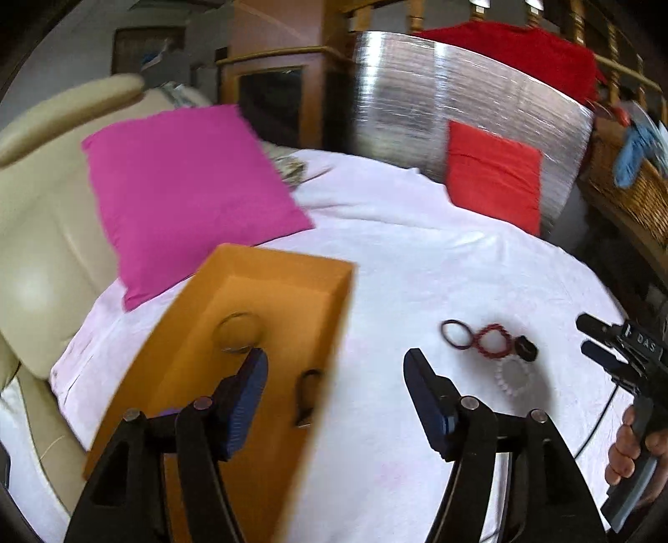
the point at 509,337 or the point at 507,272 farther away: the point at 507,272
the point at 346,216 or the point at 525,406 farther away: the point at 346,216
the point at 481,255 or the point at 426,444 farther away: the point at 481,255
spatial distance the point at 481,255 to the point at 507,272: 0.071m
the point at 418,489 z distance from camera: 0.179m
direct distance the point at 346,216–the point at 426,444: 0.491m
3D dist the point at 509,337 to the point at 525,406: 0.115m
